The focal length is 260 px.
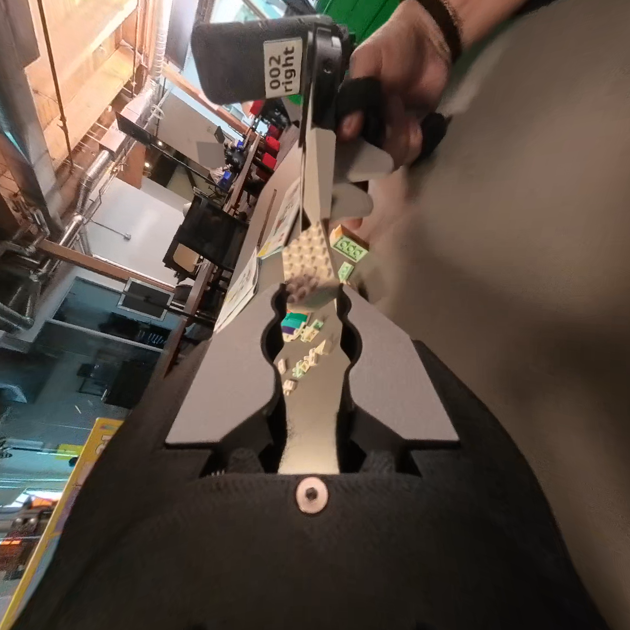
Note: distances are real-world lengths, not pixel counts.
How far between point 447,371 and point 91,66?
742.6 cm

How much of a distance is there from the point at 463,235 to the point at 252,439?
168mm

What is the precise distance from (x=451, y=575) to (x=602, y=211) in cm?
15.0

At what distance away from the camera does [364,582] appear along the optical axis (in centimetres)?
4.0

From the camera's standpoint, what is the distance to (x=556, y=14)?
16.9 centimetres

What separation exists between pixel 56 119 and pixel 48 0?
50.92 inches

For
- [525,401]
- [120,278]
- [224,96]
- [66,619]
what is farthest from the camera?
[120,278]

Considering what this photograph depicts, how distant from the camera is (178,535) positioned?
0.045 m

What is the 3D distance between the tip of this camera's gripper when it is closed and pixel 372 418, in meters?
0.095

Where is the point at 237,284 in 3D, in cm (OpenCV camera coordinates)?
(-18.2, -7.0, 61.6)

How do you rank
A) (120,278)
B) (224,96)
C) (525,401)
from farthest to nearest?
(120,278)
(224,96)
(525,401)

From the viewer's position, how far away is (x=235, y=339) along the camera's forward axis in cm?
9.5

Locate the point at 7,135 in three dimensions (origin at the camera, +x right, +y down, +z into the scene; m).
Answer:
(-3.004, -1.752, 2.578)

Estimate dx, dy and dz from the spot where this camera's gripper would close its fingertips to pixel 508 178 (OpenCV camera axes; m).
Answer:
(0.113, -0.064, 0.002)

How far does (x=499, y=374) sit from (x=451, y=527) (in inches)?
3.82

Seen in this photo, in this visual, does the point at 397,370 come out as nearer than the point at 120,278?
Yes

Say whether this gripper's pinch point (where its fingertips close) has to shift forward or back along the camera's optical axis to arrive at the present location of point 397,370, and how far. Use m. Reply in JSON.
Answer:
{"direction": "back", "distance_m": 0.069}

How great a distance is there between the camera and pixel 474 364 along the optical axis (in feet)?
0.432

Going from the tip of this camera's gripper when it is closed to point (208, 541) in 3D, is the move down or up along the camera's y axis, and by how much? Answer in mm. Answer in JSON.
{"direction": "down", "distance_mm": 53}

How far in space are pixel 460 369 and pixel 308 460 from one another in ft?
0.439

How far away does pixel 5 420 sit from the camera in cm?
422.4

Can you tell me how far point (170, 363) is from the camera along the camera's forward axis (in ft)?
6.803

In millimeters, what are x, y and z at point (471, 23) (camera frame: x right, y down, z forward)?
(109, -203, 184)

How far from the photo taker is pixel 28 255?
3.987 m

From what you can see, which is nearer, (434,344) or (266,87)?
(434,344)

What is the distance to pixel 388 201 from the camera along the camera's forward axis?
0.808ft

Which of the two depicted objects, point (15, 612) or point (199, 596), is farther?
point (15, 612)
